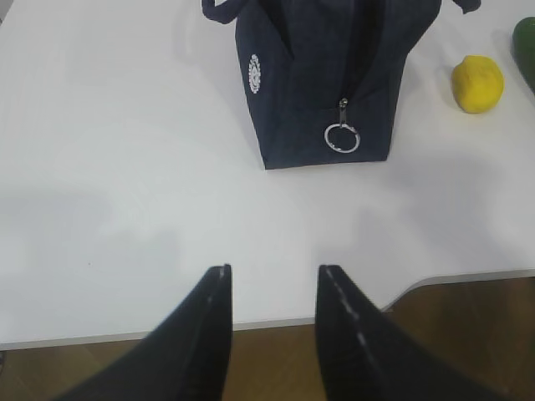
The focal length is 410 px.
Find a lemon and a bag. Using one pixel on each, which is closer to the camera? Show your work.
Lemon: pixel (478, 77), depth ≈ 43.1 cm
Bag: pixel (322, 62), depth ≈ 30.8 cm
Depths: 30.8 < 43.1
Closer: bag
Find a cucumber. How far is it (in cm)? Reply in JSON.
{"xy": [524, 31], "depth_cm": 46.9}
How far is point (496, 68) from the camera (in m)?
0.438
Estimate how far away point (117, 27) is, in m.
0.541
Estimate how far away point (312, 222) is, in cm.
37.4
